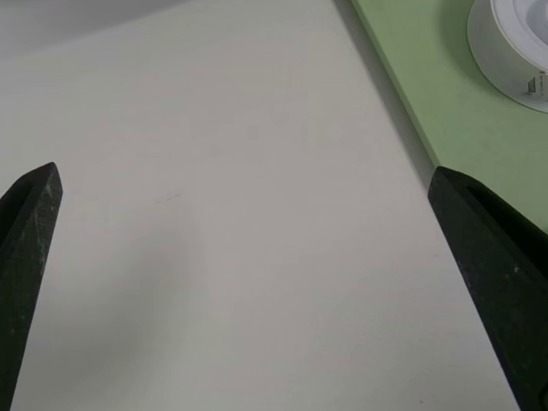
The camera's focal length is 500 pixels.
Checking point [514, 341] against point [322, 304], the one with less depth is point [514, 341].
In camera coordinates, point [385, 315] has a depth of 0.28 m.
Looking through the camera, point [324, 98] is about 0.32 m away.
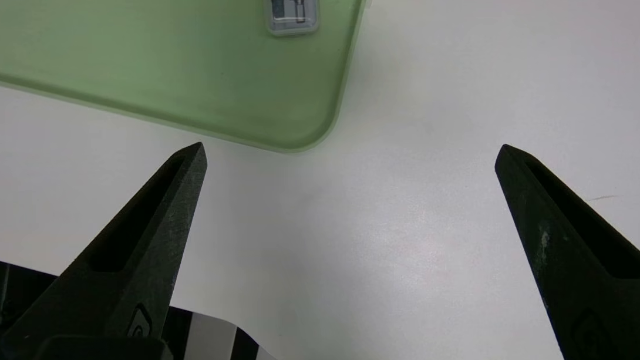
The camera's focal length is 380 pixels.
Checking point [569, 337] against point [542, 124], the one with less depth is point [569, 337].
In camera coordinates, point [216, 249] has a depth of 0.29 m.
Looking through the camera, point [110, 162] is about 0.29 m away.
